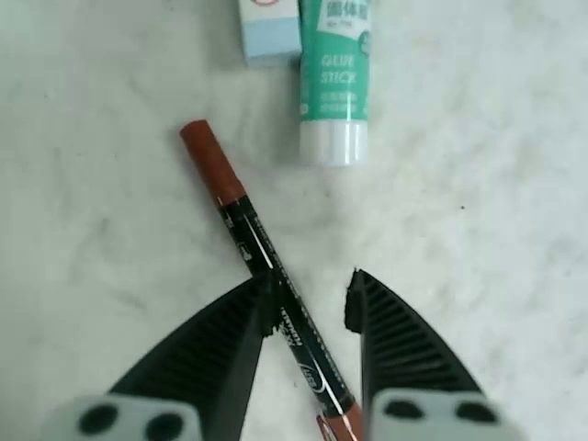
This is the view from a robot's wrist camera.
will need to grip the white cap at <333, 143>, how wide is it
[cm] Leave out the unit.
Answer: 1.3
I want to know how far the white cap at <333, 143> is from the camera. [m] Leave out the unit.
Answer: 0.117
